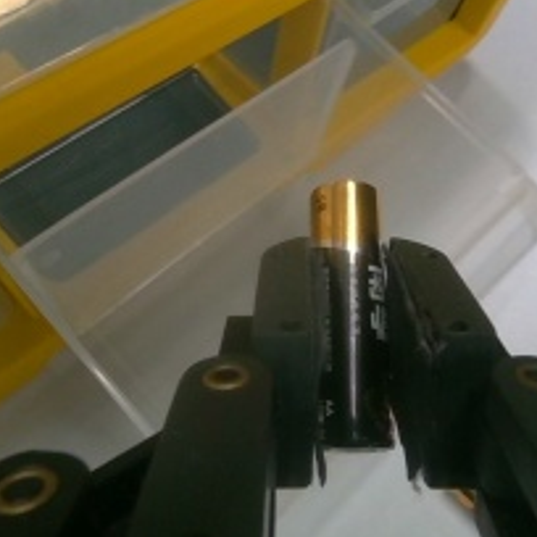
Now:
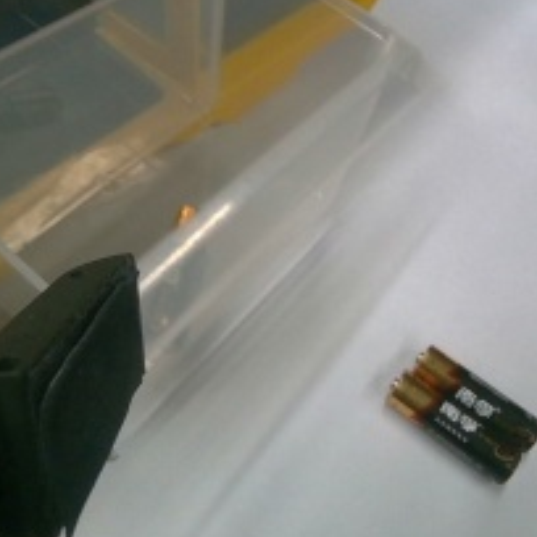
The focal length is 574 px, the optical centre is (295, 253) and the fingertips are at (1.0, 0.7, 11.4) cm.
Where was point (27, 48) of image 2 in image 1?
[155, 169]
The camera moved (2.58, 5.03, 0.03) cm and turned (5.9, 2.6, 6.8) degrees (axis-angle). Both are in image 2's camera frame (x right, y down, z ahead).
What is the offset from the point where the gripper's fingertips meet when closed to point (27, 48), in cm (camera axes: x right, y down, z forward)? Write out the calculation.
Same point in image 1: (155, 169)
Lens distortion: small
Corrected for the turn = (155, 169) rotated by (-5.9, -2.6, -6.8) degrees = (123, 247)
Shift in y = 247 − 48 = 199 px
Pixels from centre = 247 − 253 = -6 px
Depth = (focal length × move down − pixels from centre × move ahead) ÷ shift = (574 × 5.03 − (-6) × 0.03) ÷ 199 = (2887.22 − (-0.18)) ÷ 199 = 2887.4 ÷ 199 = 14.5 cm
Right of the camera = (x − centre x) × depth ÷ focal length = (27 − 295) × 14.5 ÷ 574 = -6.8 cm
Down from the camera = (y − centre y) × depth ÷ focal length = (48 − 253) × 14.5 ÷ 574 = -5.2 cm
From the fingertips = (right, down, depth) − fingertips = (-6.8, -5.2, 14.5) − (1.0, 0.7, 11.4) = (-7.8, -5.9, 3.1) cm
Between the fingers? no
